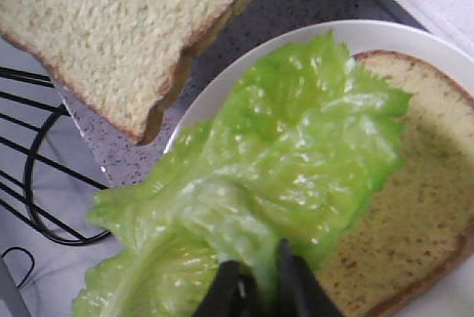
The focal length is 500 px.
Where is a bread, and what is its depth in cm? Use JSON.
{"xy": [453, 190], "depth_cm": 20.4}
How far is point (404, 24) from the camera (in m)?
0.256
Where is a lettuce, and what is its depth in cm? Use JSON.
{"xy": [291, 161], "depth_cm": 13.1}
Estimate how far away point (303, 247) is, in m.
0.125
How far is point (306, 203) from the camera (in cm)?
12.8
